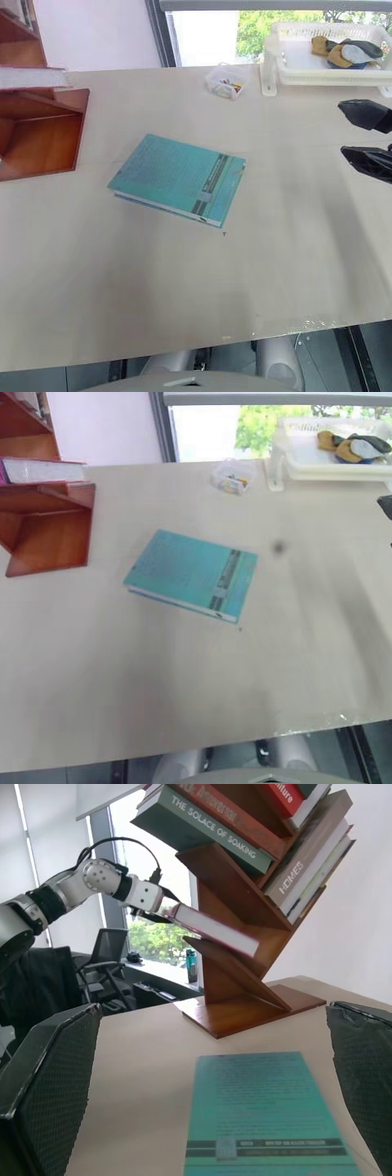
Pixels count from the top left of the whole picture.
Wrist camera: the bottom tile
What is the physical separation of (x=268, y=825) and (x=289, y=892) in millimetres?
130

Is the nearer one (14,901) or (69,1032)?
(69,1032)

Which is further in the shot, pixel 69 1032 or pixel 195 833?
pixel 195 833

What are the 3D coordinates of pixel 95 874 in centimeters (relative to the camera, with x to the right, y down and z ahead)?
(-15.6, -16.4, 49.3)

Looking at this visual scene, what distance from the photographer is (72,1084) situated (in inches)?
2.93

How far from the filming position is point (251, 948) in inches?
22.98

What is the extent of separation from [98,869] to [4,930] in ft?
0.547

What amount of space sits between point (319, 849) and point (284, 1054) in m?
0.398

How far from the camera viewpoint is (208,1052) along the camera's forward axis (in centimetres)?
56.5

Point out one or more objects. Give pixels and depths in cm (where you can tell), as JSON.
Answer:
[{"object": "book", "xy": [217, 930], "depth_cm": 56.2}, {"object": "bookshelf", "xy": [241, 988]}]

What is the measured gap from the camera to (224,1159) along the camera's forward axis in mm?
326

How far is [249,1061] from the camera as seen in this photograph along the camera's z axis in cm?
50.2

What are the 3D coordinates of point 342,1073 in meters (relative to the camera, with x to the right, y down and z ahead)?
(0.042, 0.027, 0.093)

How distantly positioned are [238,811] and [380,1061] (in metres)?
0.509

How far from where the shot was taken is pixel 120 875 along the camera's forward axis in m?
0.513

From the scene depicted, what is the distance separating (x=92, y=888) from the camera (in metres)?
0.508

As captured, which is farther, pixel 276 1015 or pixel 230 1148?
pixel 276 1015

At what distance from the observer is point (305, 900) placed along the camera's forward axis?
2.235 ft
